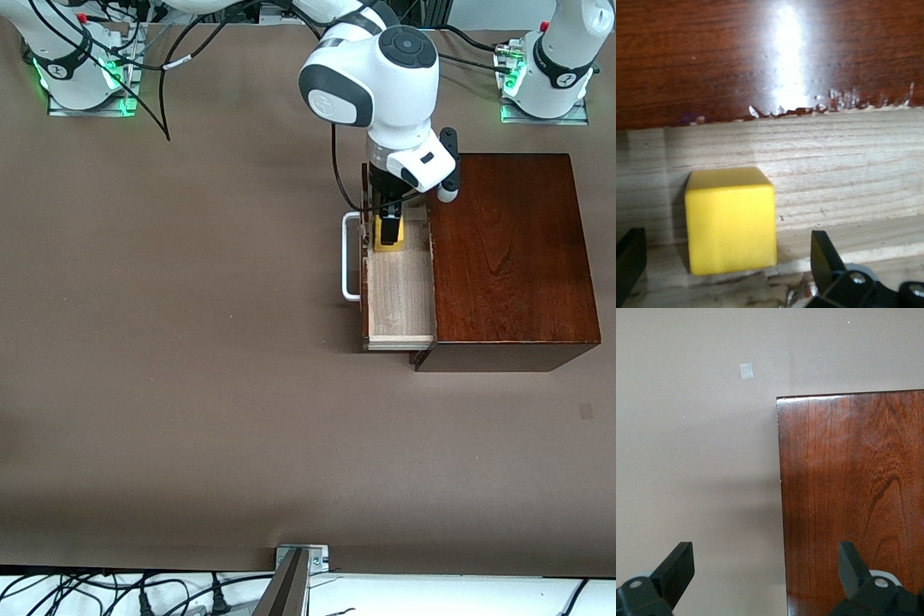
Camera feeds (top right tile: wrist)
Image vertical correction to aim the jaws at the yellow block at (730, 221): up
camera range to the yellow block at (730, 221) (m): 0.151
